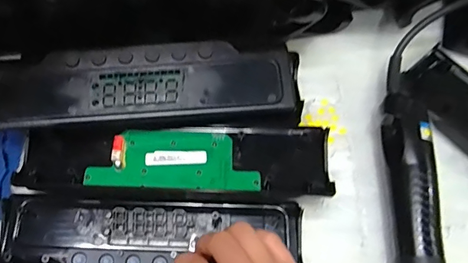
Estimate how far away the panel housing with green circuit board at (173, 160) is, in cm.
33.6
